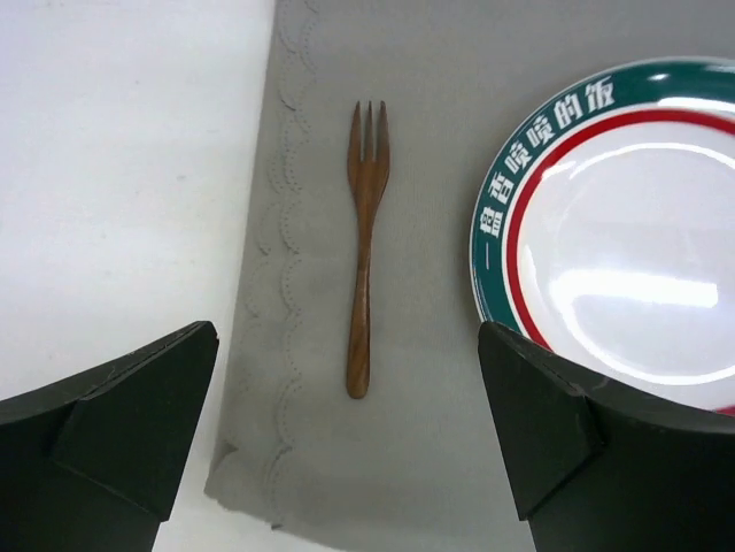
Find a grey mat and give the pixel.
(x=425, y=138)

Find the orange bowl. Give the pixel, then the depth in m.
I can't tell, because I don't see any orange bowl.

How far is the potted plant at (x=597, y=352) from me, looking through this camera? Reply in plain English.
I can't see the potted plant here.

quick check: the spot at (x=184, y=43) or the green-and-red-rimmed plate at (x=620, y=229) closer to cam? Reply in plain English.
Between the spot at (x=184, y=43) and the green-and-red-rimmed plate at (x=620, y=229), the one closer to the camera is the green-and-red-rimmed plate at (x=620, y=229).

is there a wooden fork here
yes

